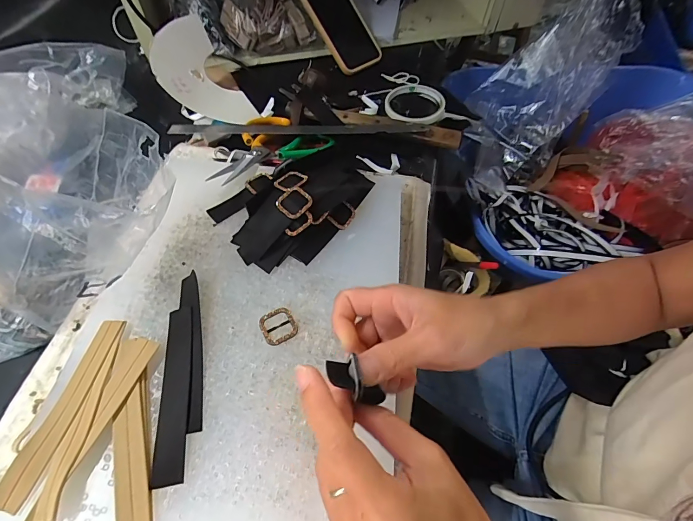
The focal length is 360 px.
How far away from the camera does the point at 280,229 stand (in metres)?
0.332

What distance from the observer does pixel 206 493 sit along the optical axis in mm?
240

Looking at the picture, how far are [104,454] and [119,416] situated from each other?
0.082 ft

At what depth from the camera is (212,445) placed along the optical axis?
256 mm

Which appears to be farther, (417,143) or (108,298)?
(417,143)

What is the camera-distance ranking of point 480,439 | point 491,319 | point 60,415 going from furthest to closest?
point 480,439 → point 60,415 → point 491,319

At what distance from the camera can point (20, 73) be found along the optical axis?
39.9cm

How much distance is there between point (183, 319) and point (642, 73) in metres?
0.983

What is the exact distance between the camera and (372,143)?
473 mm

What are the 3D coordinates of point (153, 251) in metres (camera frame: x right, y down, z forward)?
(-0.182, -0.008, 0.341)

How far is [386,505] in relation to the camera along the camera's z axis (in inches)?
5.98

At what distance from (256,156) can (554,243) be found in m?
0.503

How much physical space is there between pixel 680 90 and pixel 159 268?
1010 mm

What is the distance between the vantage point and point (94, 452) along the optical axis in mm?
249

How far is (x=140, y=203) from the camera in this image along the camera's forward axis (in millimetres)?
301

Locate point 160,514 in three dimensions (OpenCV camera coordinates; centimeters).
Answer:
(-12.0, 16.3, 23.2)

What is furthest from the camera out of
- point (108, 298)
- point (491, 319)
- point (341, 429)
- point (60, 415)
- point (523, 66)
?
point (523, 66)

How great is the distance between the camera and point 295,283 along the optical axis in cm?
32.8

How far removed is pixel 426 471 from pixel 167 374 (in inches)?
8.04

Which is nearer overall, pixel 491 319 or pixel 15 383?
pixel 491 319

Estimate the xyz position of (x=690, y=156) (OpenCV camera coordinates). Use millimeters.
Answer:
(593, -180, 624)

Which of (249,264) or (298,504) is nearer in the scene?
(298,504)

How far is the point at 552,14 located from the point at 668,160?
167.7cm
